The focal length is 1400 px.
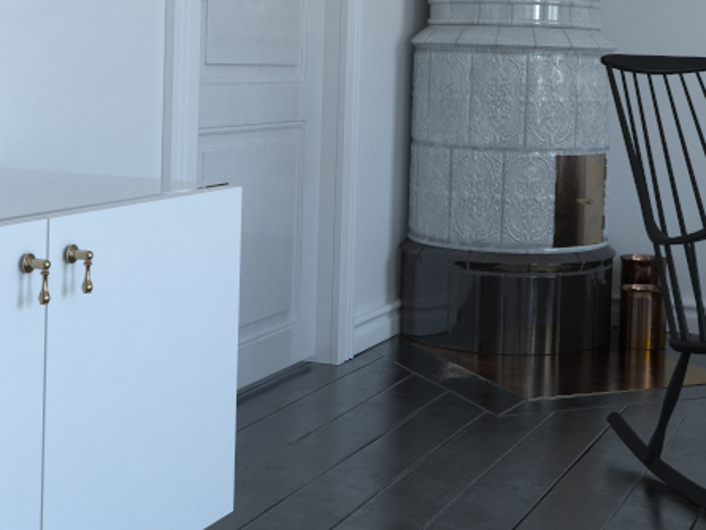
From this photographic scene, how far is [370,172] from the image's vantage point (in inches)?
184

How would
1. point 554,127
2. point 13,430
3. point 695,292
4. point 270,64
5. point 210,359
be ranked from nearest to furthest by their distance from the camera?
point 13,430
point 210,359
point 695,292
point 270,64
point 554,127

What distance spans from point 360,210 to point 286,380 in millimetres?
665

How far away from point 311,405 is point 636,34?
199cm

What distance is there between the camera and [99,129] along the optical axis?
3167mm

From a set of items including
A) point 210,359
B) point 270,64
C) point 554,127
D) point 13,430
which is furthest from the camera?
point 554,127

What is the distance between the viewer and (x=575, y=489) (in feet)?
10.7

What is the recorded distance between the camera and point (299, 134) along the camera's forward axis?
168 inches

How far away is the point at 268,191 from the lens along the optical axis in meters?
4.10

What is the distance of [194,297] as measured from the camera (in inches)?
98.1

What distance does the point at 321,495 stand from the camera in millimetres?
3191

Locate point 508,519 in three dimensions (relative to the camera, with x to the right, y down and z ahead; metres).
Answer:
(0.33, 0.54, 3.05)

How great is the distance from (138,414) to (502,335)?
2.44 m

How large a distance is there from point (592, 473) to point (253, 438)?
86cm

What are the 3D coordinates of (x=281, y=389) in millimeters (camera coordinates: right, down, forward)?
(-204, 356, 4148)

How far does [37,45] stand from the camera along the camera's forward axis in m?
2.93

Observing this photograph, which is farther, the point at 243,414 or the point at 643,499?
the point at 243,414

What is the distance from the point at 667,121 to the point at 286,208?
1609 mm

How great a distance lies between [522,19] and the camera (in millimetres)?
4558

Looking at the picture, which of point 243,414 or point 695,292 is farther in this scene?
point 243,414

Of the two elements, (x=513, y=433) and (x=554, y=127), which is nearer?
(x=513, y=433)

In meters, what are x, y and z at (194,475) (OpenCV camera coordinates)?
(-0.28, 0.37, 2.56)

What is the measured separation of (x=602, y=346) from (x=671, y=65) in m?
1.43
